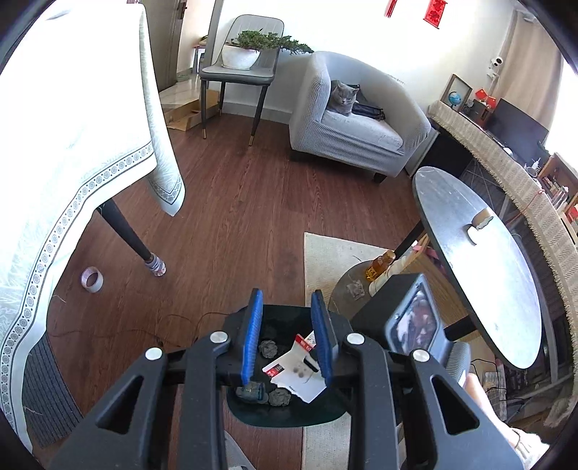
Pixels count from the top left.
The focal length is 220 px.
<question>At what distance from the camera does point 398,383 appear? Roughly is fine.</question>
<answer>6 centimetres.</answer>
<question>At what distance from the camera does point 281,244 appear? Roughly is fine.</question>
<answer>84 centimetres.</answer>
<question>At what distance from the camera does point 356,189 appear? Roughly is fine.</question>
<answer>121 centimetres.</answer>
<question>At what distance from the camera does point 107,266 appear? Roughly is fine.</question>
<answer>59 centimetres.</answer>
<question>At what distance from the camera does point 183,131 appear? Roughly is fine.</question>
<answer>120 centimetres.</answer>
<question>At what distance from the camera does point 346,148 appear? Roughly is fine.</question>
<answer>106 centimetres.</answer>
